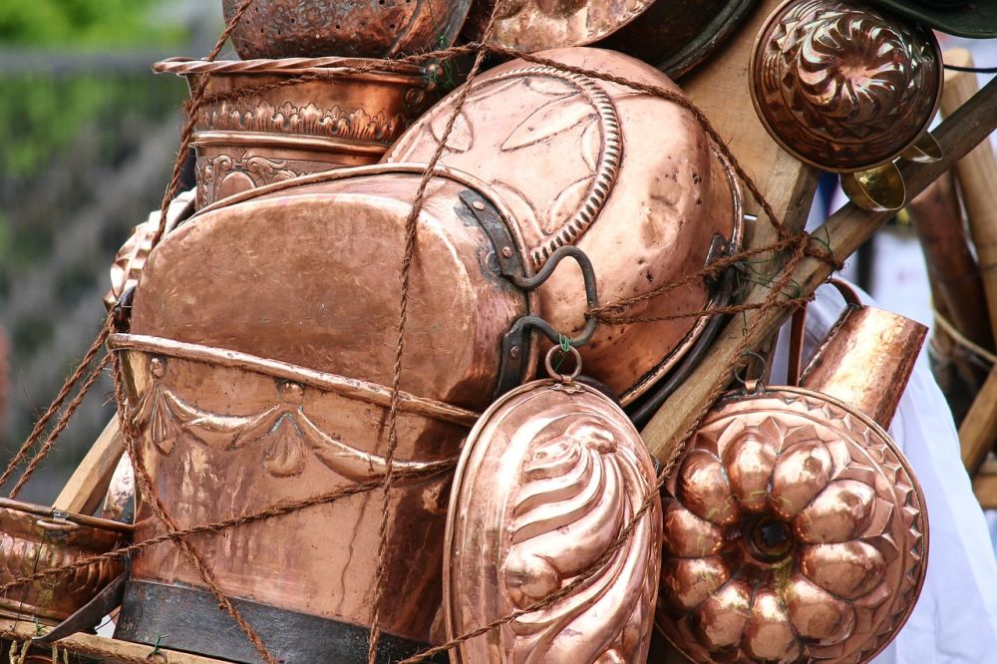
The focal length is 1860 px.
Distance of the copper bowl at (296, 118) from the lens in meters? Around 1.61 m
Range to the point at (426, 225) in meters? Around 1.39 m
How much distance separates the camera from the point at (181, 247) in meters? Around 1.45 m
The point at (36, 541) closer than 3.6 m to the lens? Yes
